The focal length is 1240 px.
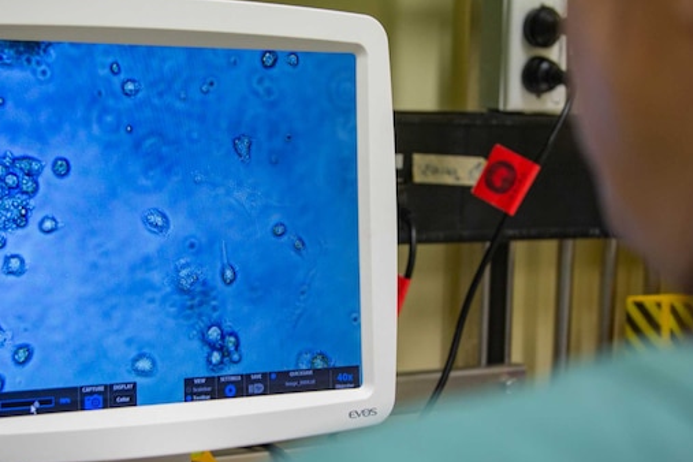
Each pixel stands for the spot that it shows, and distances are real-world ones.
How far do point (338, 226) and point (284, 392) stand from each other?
5.7 inches

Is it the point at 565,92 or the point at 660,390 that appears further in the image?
the point at 565,92

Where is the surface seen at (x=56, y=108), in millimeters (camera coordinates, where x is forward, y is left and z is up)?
(913, 216, 91)

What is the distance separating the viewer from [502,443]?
355 millimetres

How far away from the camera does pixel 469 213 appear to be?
1.48 meters

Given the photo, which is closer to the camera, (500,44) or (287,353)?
(287,353)

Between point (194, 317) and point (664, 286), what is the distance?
954mm

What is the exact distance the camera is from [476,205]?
4.87 ft

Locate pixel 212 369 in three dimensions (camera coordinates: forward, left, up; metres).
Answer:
(0.98, 0.11, -0.11)

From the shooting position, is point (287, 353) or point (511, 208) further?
point (511, 208)

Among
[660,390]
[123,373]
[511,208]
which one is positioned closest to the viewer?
[660,390]

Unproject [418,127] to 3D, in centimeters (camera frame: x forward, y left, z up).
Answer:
(143, -8, 12)

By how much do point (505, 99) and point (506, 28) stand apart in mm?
88

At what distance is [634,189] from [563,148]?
1.09 m

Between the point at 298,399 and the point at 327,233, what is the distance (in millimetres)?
140

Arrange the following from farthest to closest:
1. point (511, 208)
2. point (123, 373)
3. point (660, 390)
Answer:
1. point (511, 208)
2. point (123, 373)
3. point (660, 390)

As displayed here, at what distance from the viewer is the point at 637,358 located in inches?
14.9

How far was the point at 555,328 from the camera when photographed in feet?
5.54

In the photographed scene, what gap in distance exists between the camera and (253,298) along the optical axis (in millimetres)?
998

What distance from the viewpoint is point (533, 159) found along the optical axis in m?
1.54

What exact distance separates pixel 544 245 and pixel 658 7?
1.23 meters

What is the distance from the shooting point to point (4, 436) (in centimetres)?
89

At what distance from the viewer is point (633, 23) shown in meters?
0.48
